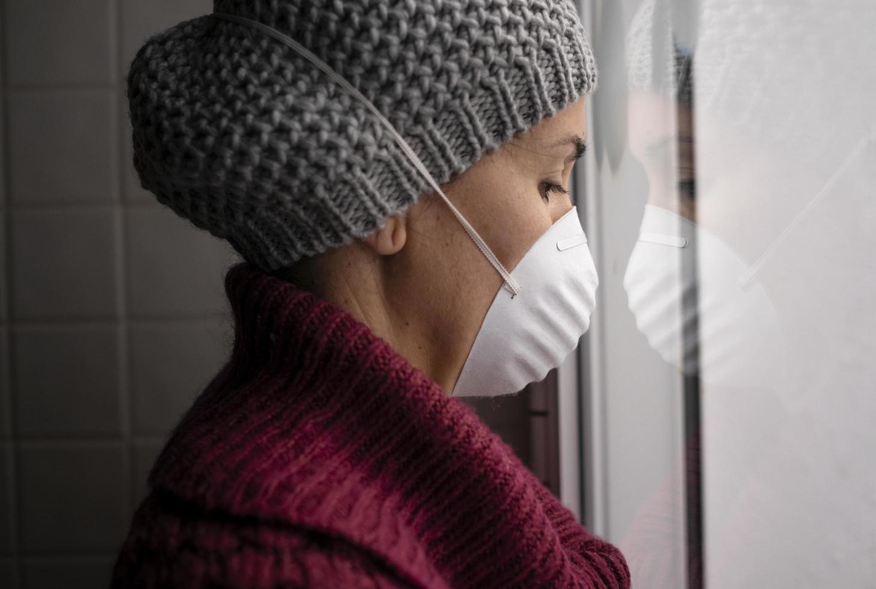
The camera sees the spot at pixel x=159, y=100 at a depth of 50.6 cm.
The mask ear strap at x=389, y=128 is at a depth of 49.7 cm.
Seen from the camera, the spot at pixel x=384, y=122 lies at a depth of 49.5 cm.
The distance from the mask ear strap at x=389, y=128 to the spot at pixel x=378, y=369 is 13.5 cm.
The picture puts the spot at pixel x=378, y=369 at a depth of 48.8 cm.
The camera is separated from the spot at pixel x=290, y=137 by 48.1 cm.
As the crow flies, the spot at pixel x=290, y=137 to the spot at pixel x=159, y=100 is 8.7 cm.
